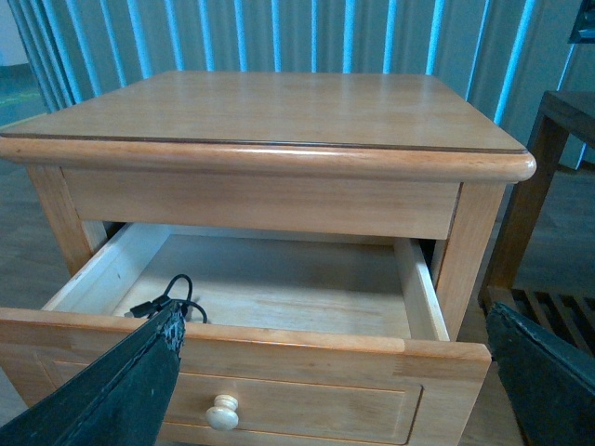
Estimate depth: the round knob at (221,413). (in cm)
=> 27 centimetres.
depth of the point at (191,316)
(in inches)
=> 16 inches.
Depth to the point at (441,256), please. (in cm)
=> 36 centimetres.
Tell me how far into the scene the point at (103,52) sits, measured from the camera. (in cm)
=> 161 centimetres.
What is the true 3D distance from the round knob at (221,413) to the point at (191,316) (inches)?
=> 7 inches.
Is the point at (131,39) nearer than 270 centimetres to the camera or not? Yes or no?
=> Yes.
